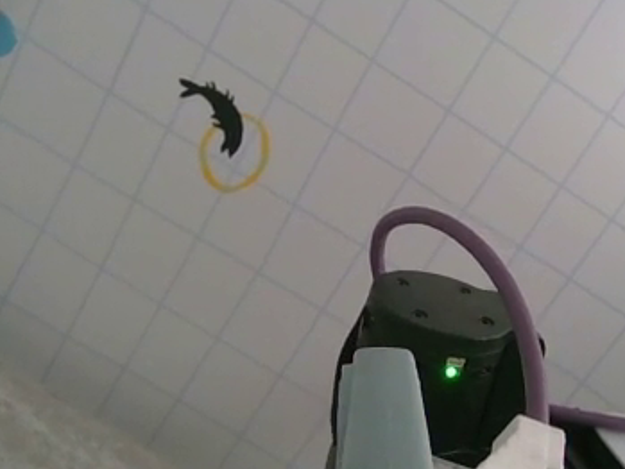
Need depth of the case at [387, 451] from the camera. Measure in inches. Roughly is fine.
Approximately 3 inches.
delta depth pixel [156, 65] vs pixel [362, 457]? Measure in inches. Roughly is fine.
Approximately 24 inches.
how far is it pixel [124, 127] to the case at [387, 451]
Measure in inches. Roughly is fine.
Approximately 27 inches.
distance camera pixel [124, 127]
Measure in inches. Roughly is fine.
Approximately 28 inches.
How far is it from pixel [156, 65] over to pixel [362, 457]? Measure in inches. Roughly is fine.
Approximately 26 inches.
Tell me how far into the scene pixel [407, 188] sits, measured from the camera. Measure in inches. Roughly is fine.
Approximately 27 inches.
